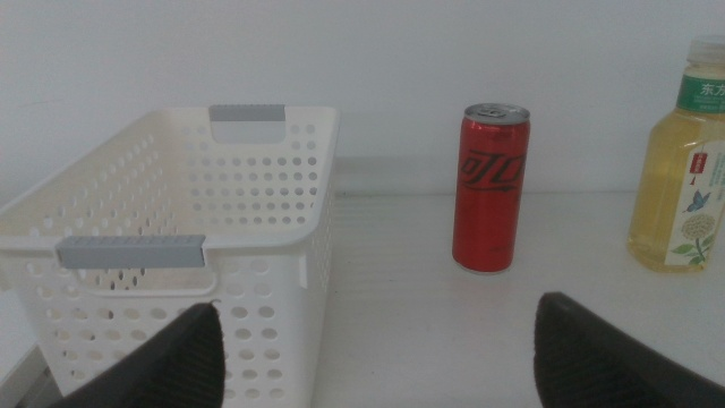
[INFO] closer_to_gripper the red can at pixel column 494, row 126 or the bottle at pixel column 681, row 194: the red can
